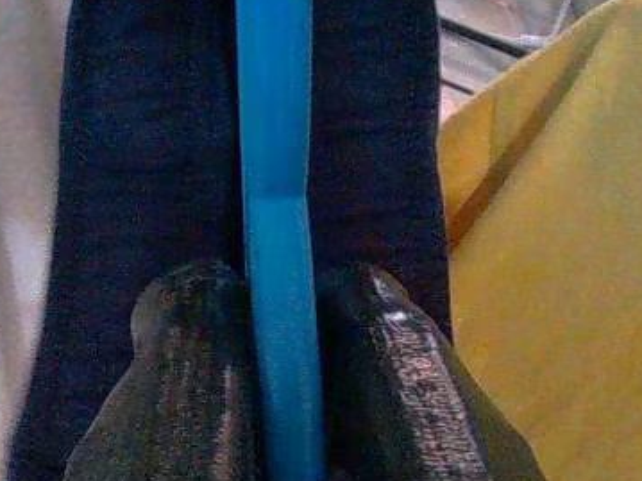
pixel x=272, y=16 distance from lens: 8.2 centimetres
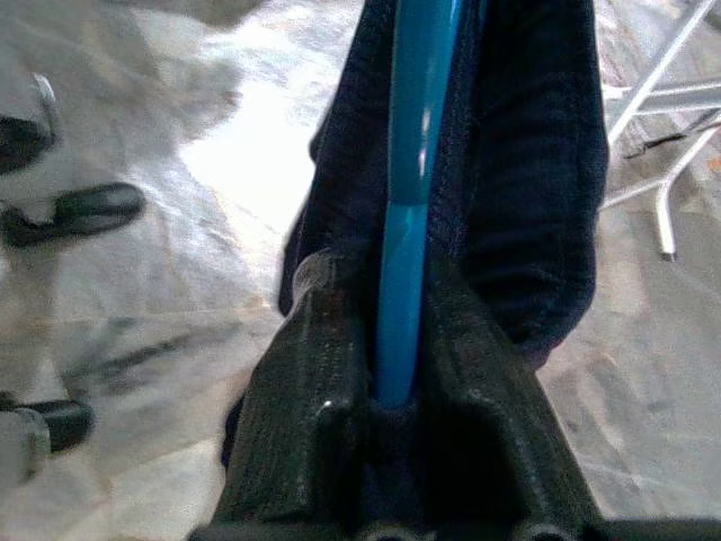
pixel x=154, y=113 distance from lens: 77.6 centimetres
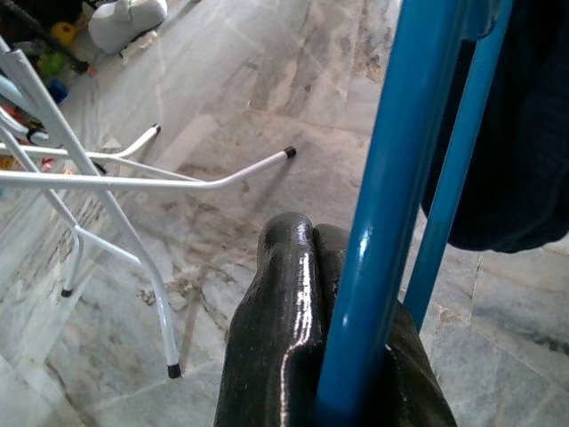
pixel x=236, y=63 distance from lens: 118.4 centimetres
